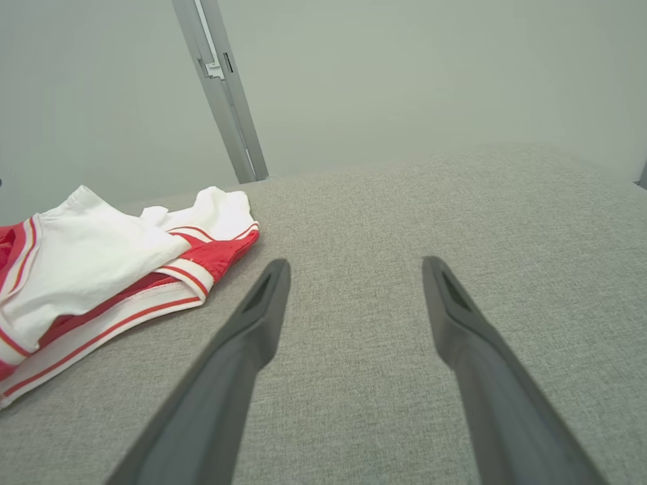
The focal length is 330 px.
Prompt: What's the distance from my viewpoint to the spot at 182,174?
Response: About 76.6cm.

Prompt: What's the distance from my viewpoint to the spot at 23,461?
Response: About 18.7cm.

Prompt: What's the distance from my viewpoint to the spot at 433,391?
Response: About 17.6cm.

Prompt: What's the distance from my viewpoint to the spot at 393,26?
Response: About 61.2cm.

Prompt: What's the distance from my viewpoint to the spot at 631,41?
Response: About 60.7cm.

